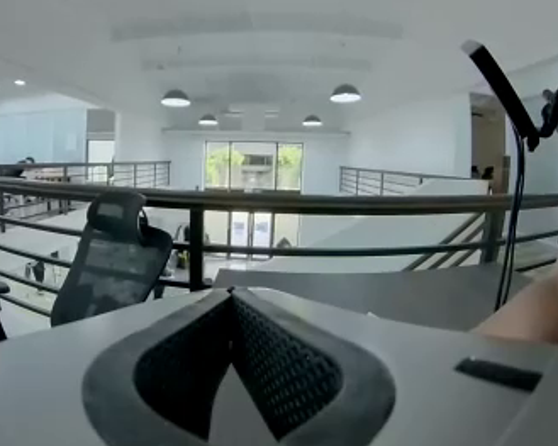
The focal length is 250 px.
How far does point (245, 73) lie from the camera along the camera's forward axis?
226.67 inches

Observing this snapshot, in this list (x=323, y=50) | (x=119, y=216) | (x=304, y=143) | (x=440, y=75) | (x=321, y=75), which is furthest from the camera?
(x=304, y=143)

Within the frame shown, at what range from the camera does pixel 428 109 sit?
13.519ft

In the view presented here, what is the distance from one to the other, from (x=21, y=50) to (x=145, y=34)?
7.860 feet

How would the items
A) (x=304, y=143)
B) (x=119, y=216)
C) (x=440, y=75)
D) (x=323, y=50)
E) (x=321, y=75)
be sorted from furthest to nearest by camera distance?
(x=304, y=143)
(x=321, y=75)
(x=323, y=50)
(x=440, y=75)
(x=119, y=216)

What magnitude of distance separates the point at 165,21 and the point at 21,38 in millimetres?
2645

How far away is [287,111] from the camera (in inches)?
273.07

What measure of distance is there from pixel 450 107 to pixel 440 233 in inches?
91.55

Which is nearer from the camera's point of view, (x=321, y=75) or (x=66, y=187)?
(x=66, y=187)

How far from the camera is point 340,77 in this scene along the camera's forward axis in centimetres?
589.3

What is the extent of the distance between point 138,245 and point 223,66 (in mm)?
5690

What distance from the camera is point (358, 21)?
374.4cm

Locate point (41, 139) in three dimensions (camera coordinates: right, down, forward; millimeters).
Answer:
(-5297, -1619, 4039)

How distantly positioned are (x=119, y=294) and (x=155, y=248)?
199mm

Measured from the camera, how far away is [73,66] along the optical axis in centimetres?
280.1

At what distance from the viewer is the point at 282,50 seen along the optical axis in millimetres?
4710

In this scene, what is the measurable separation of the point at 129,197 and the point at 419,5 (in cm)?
501.0

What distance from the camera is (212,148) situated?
718.6 centimetres

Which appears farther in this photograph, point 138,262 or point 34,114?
point 34,114

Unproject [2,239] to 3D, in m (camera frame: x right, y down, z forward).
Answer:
(-3.178, 0.415, 2.032)

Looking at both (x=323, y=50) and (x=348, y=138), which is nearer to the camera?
(x=323, y=50)

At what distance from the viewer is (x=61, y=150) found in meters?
4.24

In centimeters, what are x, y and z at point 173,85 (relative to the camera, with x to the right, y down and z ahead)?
(-271.0, -355.4, 564.9)
